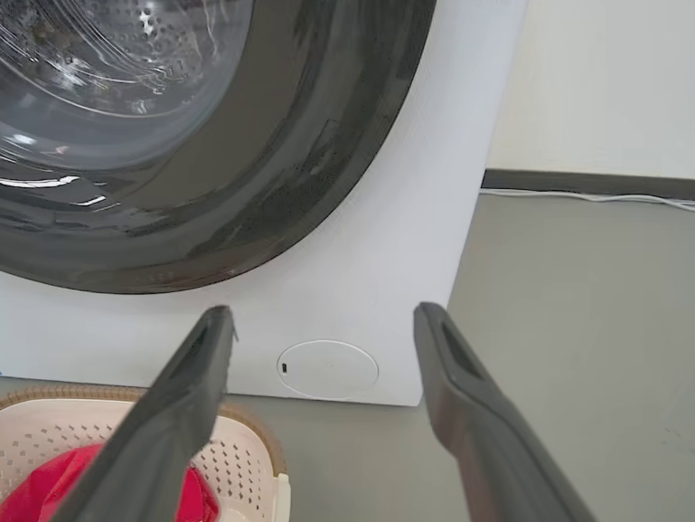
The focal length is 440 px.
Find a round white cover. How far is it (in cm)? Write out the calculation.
Pixel: (326, 368)
Edge pixels: (277, 370), (378, 370)
Size in pixels = 378 - 277 = 101 px
Real size ≈ 11.1 cm
Distance from the camera = focal length · real size / size in pixels = 440 · 11.1 / 101 = 48.4 cm
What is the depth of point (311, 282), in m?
0.411
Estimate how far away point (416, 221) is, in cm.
35.8
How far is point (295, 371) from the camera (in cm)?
49.4
